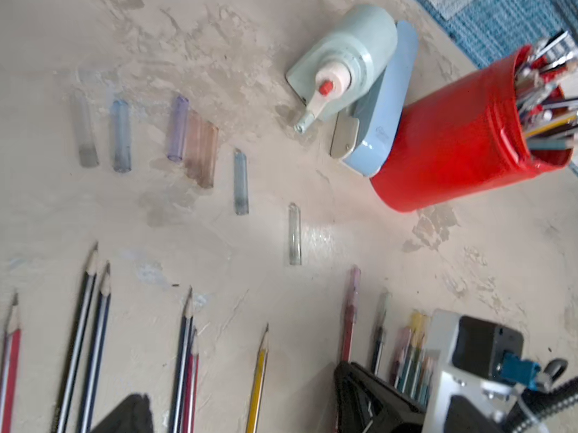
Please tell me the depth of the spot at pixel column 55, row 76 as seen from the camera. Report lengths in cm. 23.3
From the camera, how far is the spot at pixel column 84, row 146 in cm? 23.4
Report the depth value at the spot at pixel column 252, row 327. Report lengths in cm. 27.1
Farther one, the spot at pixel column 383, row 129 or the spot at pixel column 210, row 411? spot at pixel column 383, row 129
